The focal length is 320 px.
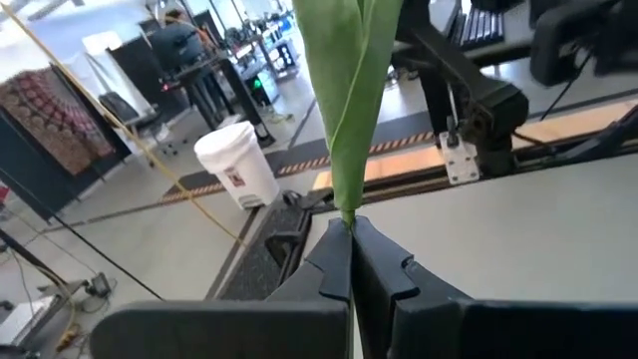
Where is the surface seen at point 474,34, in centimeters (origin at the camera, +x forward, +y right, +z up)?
(93.3, 44.4, 43.2)

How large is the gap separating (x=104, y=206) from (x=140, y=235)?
1.439m

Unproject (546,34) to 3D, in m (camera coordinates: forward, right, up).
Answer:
(0.249, 0.175, 0.115)

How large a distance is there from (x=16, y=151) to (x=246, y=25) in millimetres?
3313

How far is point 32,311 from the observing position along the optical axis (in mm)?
2223

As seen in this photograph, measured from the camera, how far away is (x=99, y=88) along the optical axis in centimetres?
464.3

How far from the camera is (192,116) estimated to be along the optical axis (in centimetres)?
548.0

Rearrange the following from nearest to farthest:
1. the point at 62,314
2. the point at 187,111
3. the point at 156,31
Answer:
the point at 62,314 < the point at 156,31 < the point at 187,111

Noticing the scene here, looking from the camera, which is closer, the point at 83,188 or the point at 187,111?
the point at 83,188

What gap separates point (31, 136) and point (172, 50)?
2.243 meters

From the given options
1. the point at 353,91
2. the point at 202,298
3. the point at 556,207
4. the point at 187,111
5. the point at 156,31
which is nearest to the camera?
the point at 353,91

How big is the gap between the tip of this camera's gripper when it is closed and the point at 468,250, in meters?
0.405

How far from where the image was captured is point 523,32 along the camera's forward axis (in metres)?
0.860

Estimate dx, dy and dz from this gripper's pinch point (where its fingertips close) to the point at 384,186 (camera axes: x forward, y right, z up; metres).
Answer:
(0.533, 0.114, 0.011)

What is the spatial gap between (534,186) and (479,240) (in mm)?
134

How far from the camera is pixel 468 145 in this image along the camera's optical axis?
0.621 m

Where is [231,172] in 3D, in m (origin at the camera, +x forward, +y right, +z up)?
(2.290, -0.637, 0.076)

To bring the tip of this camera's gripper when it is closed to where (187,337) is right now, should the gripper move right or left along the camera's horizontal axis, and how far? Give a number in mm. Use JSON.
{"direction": "left", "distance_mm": 25}

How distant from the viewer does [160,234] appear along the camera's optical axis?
275.5 centimetres

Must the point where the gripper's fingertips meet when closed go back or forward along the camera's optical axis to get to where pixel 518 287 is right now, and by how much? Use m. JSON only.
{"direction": "forward", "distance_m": 0.276}

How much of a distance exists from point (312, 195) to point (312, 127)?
2723 mm

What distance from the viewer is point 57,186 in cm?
425.2

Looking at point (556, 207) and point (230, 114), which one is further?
point (230, 114)

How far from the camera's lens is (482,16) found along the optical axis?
1.040 m

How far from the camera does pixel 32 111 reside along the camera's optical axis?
160.37 inches

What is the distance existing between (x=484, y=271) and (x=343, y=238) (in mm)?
405

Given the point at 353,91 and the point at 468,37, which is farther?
the point at 468,37
